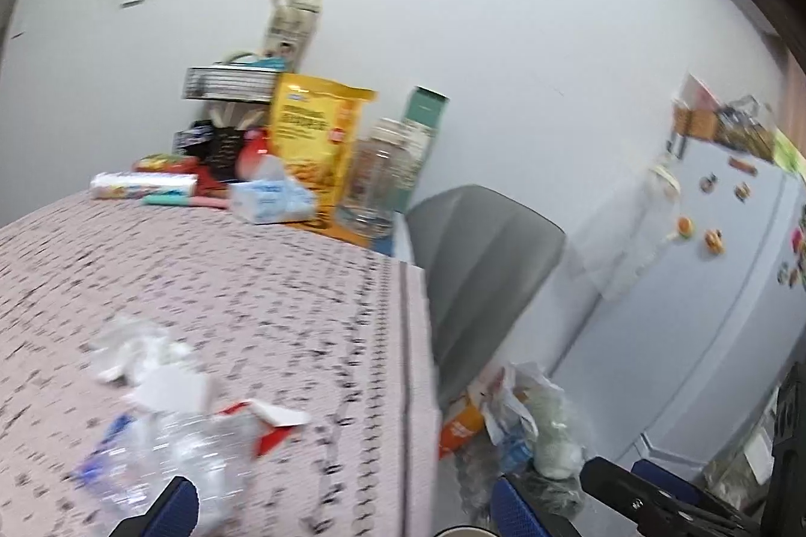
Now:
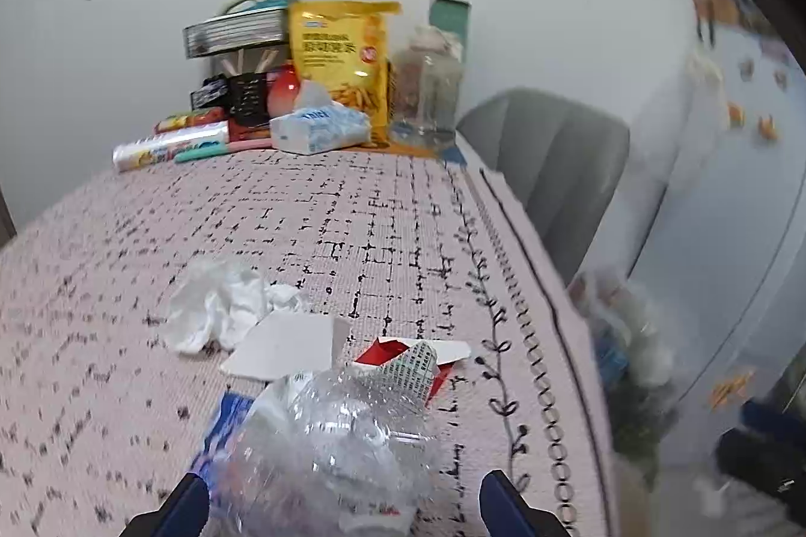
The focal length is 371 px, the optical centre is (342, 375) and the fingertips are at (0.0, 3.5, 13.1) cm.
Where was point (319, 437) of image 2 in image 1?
[171, 456]
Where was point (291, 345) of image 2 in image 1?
[174, 391]
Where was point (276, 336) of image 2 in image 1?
[165, 383]
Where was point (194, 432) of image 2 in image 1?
[96, 437]
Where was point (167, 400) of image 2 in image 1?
[84, 411]
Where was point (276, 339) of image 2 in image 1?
[165, 385]
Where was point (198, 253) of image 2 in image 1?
[134, 300]
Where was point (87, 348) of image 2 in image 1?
[34, 356]
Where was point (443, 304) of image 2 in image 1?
[308, 380]
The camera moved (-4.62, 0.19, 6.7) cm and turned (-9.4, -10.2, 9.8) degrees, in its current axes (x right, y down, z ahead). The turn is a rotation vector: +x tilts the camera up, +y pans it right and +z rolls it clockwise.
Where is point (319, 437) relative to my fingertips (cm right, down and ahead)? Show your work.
In image 1: (171, 456)
Lens distortion: too large to triangulate
Depth by eye ≈ 12.0 cm
Right of the camera = (x − centre x) × depth / focal length = (319 − 342) × 12.0 / 371 = -0.7 cm
Down from the camera = (y − centre y) × depth / focal length = (437 − 375) × 12.0 / 371 = 2.0 cm
Offset = (right, down, depth) − fingertips = (-0.7, 2.0, 12.0) − (0.0, 3.5, 13.1) = (-0.7, -1.5, -1.1) cm
Between the fingers? maybe
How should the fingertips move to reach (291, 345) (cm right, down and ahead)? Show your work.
In image 1: (174, 391)
Lens distortion: too large to triangulate
Depth by eye ≈ 19.0 cm
Right of the camera = (x − centre x) × depth / focal length = (291 − 342) × 19.0 / 371 = -2.6 cm
Down from the camera = (y − centre y) × depth / focal length = (345 − 375) × 19.0 / 371 = -1.5 cm
Offset = (right, down, depth) − fingertips = (-2.6, -1.5, 19.0) − (0.0, 3.5, 13.1) = (-2.6, -5.0, 5.9) cm
Between the fingers? no
